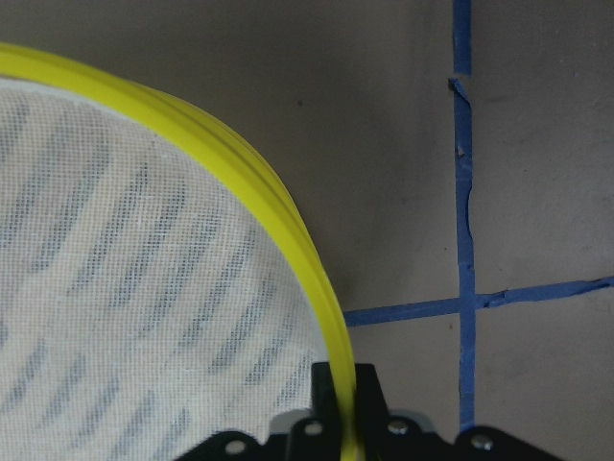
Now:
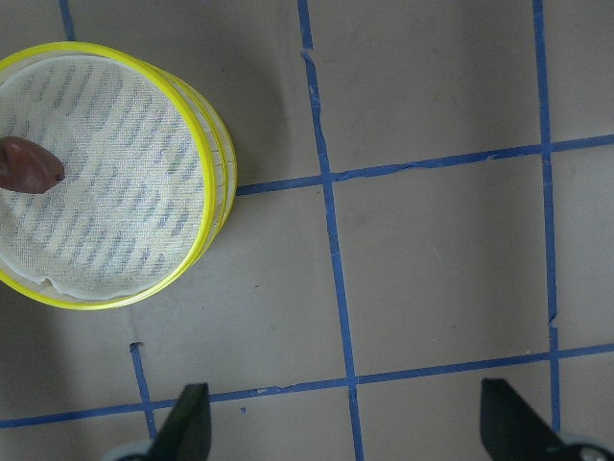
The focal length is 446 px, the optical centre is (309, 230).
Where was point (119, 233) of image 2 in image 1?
out of view
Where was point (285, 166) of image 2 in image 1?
[399, 282]
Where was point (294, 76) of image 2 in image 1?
[432, 124]
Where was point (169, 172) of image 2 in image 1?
[223, 358]
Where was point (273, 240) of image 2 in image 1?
hidden
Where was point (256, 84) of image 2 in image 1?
[362, 136]
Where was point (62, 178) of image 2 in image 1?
out of view
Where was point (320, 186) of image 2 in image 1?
[456, 317]
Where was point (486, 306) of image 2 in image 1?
out of view
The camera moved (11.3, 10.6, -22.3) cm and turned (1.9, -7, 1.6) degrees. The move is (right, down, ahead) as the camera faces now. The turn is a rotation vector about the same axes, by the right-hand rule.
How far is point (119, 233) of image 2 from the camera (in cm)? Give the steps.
Same point in image 1: out of view, so can't triangulate
Depth by eye ≈ 40.5 cm
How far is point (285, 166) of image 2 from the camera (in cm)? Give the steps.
Same point in image 1: (399, 282)
Lens distortion: small
With the camera's turn undone = (399, 282) rotated by (-1.9, 7, -1.6) degrees = (460, 296)
Parallax in x = 460 - 285 = 175 px
Pixels from centre = 460 - 309 = 151 px
Depth = (focal length * move right - pixels from centre * move ahead) / parallax = (446 * 11.3 - 151 * (-22.3)) / 175 = (5039.8 - (-3367.3)) / 175 = 8407.1 / 175 = 48.0 cm
